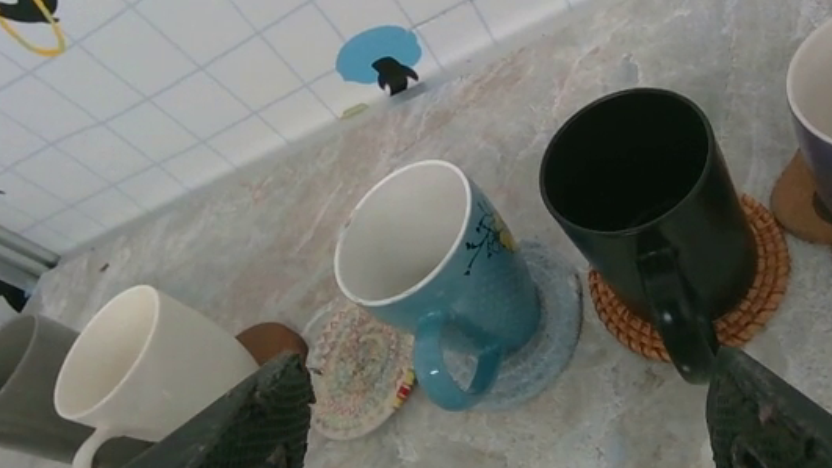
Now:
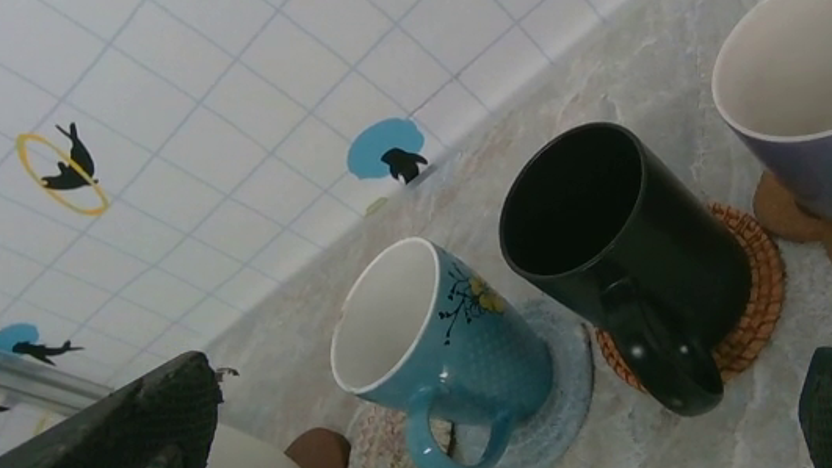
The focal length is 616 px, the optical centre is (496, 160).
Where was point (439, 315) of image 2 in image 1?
[466, 245]
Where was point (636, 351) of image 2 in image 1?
[667, 317]
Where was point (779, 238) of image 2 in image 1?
[789, 234]
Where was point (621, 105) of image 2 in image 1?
[644, 69]
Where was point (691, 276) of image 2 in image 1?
[718, 255]
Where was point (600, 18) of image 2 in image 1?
out of view
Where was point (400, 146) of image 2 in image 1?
[395, 56]
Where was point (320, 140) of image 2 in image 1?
[314, 31]
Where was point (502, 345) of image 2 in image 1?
[509, 282]
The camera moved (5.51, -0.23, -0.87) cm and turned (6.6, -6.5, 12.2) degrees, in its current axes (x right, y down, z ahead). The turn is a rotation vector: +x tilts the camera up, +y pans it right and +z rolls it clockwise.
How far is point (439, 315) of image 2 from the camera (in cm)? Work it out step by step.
In image 1: (466, 245)
Lens distortion: small
Without the rotation = (466, 245) rotated by (-6.6, 6.5, -12.2) degrees = (562, 316)
Disparity in x = 562 − 439 = 123 px
Pixels from centre = 562 − 496 = 66 px
Depth = (focal length × move right − pixels from centre × move ahead) / disparity = (616 × 5.51 − 66 × (-0.87)) / 123 = (3394.16 − (-57.42)) / 123 = 3451.58 / 123 = 28.1 cm
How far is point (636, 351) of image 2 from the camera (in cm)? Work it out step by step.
In image 1: (667, 317)
Lens distortion: small
Without the rotation = (667, 317) rotated by (-6.6, 6.5, -12.2) degrees = (792, 352)
Disparity in x = 792 − 636 = 156 px
Pixels from centre = 792 − 496 = 296 px
Depth = (focal length × move right − pixels from centre × move ahead) / disparity = (616 × 5.51 − 296 × (-0.87)) / 156 = (3394.16 − (-257.52)) / 156 = 3651.68 / 156 = 23.4 cm
